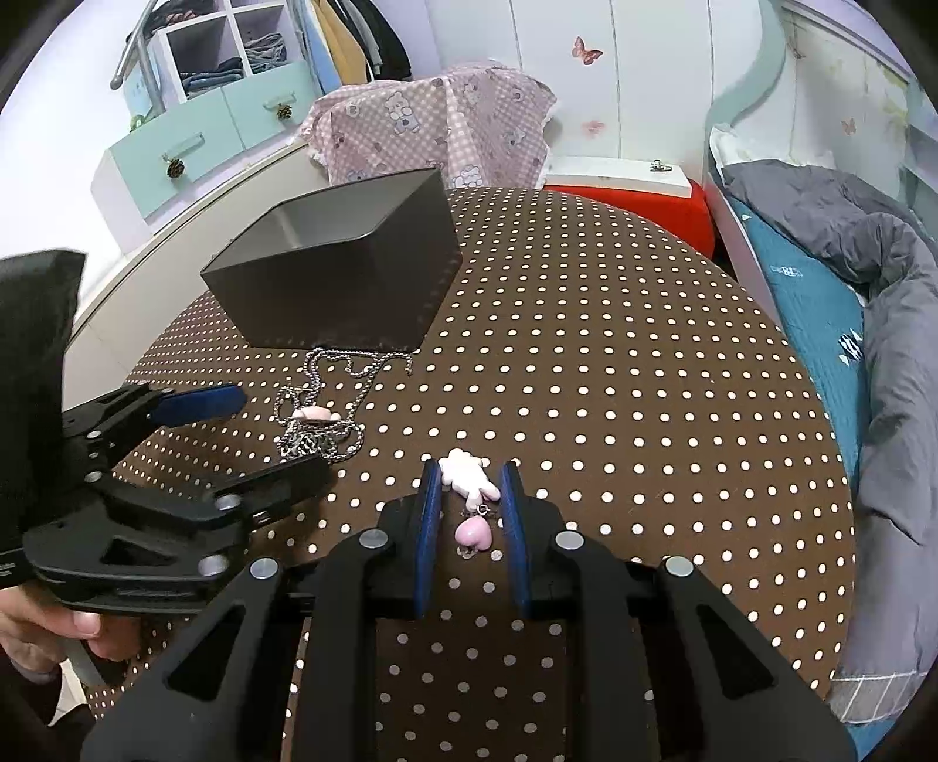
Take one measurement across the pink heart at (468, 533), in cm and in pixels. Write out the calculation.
Real size ≈ 1.3 cm
Opposite edges: (454, 533), (492, 533)
Apparent size = 492 - 454 = 38 px
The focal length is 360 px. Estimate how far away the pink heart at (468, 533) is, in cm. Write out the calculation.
Depth = focal length · real size / apparent size = 360 · 1.3 / 38 = 12.3 cm
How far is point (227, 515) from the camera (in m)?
0.09
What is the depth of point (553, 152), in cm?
131.7
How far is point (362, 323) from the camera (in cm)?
17.4
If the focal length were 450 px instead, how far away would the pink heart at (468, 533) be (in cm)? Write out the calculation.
Depth = focal length · real size / apparent size = 450 · 1.3 / 38 = 15.4 cm
